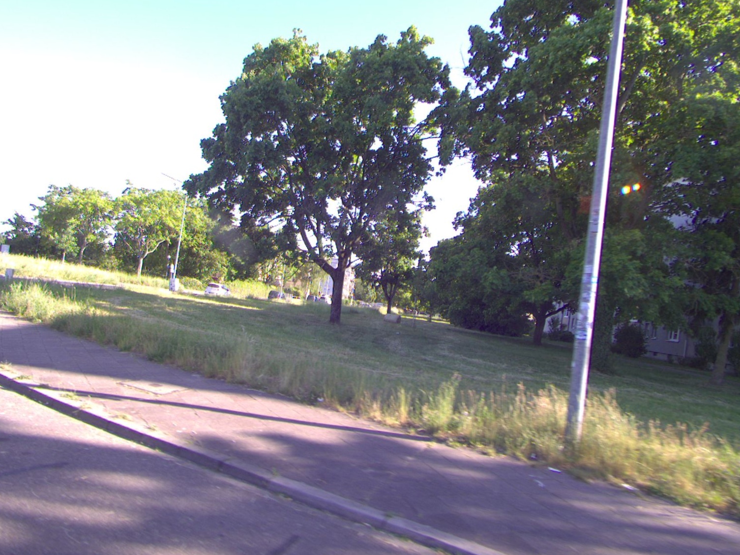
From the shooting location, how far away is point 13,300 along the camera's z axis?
12536 mm

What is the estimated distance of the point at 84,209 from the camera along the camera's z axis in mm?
53581

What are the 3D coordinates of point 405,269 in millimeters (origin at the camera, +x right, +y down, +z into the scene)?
(3708, -839, 51381)

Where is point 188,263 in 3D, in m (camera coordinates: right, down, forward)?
(-25.16, -1.90, 65.68)

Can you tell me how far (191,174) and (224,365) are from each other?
1909 centimetres

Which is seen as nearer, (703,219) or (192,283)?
(703,219)

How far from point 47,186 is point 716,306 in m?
72.1

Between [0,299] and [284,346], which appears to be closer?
[284,346]

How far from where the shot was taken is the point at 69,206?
176 feet

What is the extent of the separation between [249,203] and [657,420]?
21754 millimetres

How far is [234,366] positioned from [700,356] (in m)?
37.1

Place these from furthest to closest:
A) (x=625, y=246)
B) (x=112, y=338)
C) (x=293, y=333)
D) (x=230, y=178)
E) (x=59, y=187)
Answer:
1. (x=59, y=187)
2. (x=230, y=178)
3. (x=293, y=333)
4. (x=625, y=246)
5. (x=112, y=338)

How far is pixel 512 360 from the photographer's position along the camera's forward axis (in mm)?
20175

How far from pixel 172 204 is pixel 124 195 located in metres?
6.73

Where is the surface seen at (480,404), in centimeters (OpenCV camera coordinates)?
(165, 185, 739)

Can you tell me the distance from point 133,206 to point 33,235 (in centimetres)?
2199

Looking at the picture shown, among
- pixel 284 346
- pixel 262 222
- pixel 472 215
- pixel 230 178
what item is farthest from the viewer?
pixel 472 215

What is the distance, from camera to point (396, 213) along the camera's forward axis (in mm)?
23349

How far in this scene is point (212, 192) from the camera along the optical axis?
25.5 metres

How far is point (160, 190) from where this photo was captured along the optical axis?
57.3 meters

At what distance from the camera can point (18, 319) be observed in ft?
35.4

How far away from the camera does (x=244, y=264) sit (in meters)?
22.5
